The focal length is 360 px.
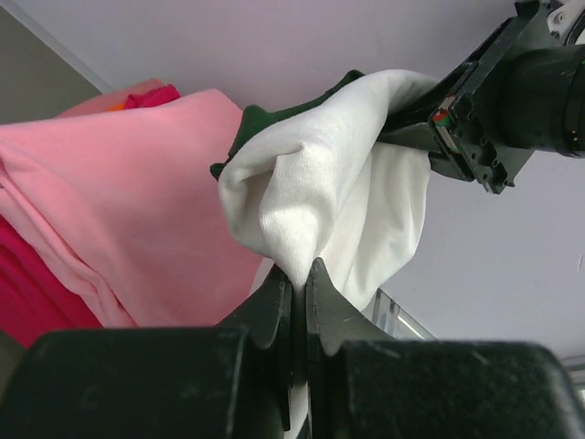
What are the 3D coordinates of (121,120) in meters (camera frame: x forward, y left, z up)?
(0.251, 0.125, 0.071)

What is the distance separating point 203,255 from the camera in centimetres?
24.6

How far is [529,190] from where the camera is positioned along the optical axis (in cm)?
35.5

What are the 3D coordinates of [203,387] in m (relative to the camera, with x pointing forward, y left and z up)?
(0.031, 0.008, -0.015)

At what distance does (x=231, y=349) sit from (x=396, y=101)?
233 mm

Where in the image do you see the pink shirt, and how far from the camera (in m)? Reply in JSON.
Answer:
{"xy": [119, 183], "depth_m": 0.225}

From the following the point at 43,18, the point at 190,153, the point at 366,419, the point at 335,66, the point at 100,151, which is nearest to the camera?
the point at 366,419

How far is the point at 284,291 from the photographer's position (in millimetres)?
104

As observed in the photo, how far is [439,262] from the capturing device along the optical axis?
1.487 ft

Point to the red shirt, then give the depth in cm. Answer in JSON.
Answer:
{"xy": [26, 293], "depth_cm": 20.5}

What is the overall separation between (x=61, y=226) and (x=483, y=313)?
501mm

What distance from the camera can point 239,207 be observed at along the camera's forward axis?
4.75 inches

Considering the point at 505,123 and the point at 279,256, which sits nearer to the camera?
the point at 279,256

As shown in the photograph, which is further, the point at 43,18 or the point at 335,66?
the point at 43,18

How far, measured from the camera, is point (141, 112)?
27.0 centimetres

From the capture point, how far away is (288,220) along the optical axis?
0.114 m

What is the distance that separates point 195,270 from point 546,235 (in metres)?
0.370

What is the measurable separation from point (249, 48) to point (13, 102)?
207 mm

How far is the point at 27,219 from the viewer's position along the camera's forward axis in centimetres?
19.2
